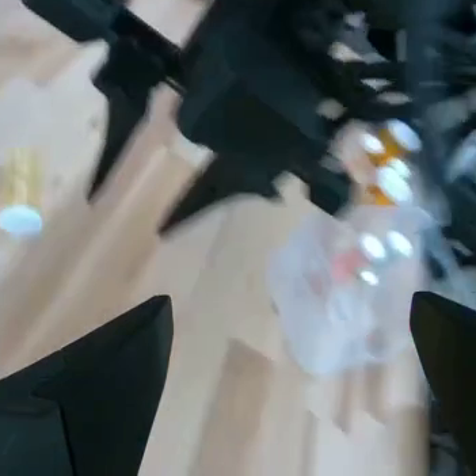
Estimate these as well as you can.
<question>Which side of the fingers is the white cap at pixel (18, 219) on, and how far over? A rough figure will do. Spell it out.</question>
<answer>Left one hundred seventy millimetres</answer>
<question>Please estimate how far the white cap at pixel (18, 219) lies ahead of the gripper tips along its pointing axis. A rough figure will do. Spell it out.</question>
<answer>One hundred eighty-nine millimetres</answer>
